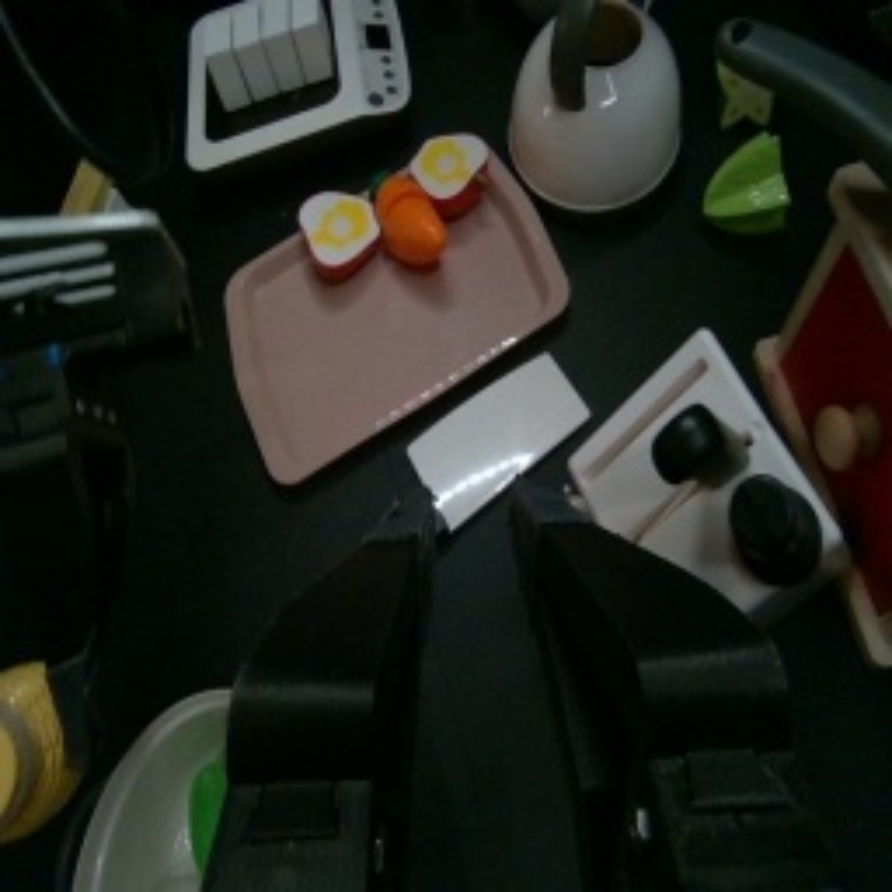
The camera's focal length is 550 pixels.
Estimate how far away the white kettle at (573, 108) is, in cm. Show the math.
True size ≈ 11.4 cm
Endpoints: (513, 108), (681, 108)
Size in pixels = 681 − 513 = 168 px
Depth = focal length × true size ÷ size in pixels = 550 × 11.4 ÷ 168 = 37.3 cm
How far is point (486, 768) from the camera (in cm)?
27.2
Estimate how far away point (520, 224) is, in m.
0.386
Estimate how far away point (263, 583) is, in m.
0.322
